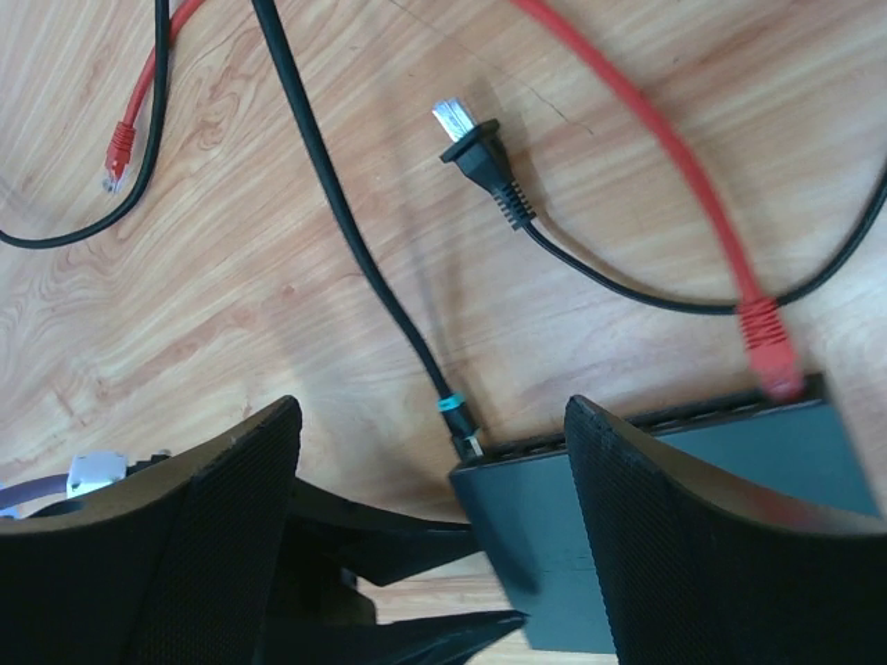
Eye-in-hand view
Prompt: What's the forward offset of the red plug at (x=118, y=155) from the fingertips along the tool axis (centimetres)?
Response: 21.5 centimetres

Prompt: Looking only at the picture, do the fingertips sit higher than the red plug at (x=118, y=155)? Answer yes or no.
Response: no

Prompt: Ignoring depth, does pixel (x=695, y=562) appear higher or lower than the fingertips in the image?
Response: lower

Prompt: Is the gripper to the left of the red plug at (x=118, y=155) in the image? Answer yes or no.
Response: no

